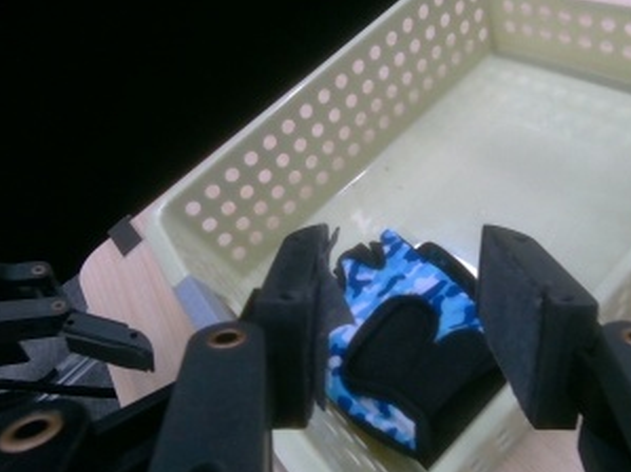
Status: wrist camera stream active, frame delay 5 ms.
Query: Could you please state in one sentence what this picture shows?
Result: The picture shows dark gripper fingers positioned around a blue and black glove lying in a pale, perforated basket.
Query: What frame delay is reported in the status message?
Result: 5 ms
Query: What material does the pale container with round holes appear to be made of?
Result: Plastic
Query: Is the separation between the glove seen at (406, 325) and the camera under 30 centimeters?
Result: yep
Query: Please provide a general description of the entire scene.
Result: A pale basket with rows of round holes in its side rests on a light wood-toned surface, and a blue camouflage-patterned glove with black sections lies inside it. Dark gripper fingers extend into the foreground on either side of the glove. The area at the upper left is very dark.
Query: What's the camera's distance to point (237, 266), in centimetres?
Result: roughly 30.9 centimeters
